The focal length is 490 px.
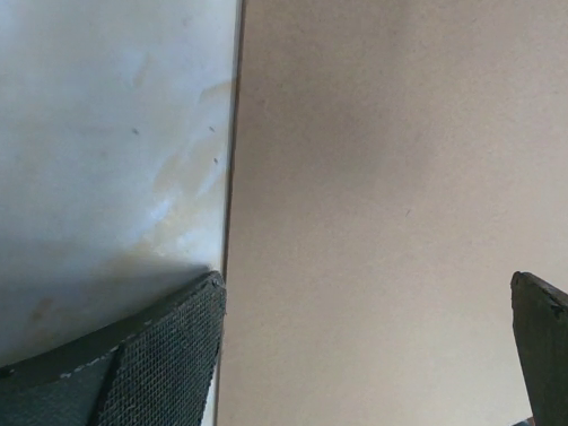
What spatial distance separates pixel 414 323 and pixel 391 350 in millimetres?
17

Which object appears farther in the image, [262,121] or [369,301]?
[369,301]

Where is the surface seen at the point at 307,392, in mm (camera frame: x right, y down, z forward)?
(11, 79, 215)

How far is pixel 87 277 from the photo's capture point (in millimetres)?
113

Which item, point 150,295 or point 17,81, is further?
point 150,295

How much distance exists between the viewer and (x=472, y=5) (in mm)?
139

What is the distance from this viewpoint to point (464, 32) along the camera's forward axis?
0.143 meters

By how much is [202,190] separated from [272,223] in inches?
1.13

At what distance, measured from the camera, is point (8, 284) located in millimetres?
98

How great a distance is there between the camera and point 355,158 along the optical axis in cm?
15.4

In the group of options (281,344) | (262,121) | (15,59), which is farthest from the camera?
(281,344)

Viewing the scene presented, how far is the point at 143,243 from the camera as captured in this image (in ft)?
0.406

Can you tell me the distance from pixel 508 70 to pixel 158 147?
120 mm

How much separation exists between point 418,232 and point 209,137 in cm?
9.7

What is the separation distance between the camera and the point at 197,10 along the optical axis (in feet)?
0.345

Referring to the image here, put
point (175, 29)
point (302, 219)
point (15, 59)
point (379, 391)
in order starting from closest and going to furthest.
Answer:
point (15, 59) < point (175, 29) < point (302, 219) < point (379, 391)

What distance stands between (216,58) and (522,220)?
0.541ft

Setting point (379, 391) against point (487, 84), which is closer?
point (487, 84)

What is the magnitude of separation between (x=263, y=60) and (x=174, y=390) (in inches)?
3.18

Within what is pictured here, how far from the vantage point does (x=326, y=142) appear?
0.481 feet

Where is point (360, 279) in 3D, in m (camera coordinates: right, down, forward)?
(0.030, 0.026, 0.188)

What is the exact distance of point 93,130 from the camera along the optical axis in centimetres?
9.8

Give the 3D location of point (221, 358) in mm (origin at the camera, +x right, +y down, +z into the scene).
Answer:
(-21, 51, 176)
